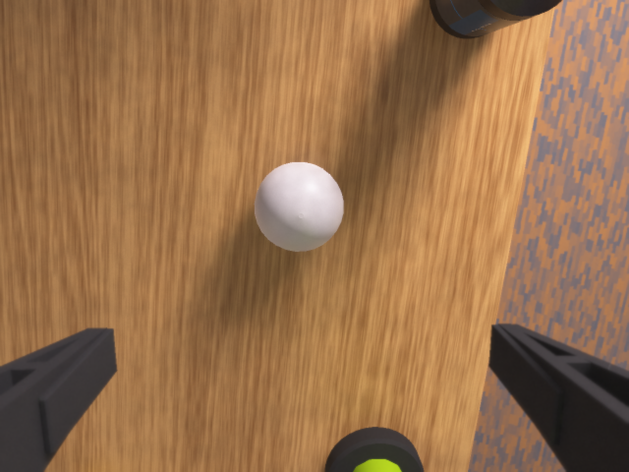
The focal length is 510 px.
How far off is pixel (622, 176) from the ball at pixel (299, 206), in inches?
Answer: 54.4 in
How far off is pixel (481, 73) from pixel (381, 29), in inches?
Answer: 3.4 in
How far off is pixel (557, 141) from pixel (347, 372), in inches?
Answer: 46.5 in
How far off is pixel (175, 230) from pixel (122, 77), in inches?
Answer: 4.8 in
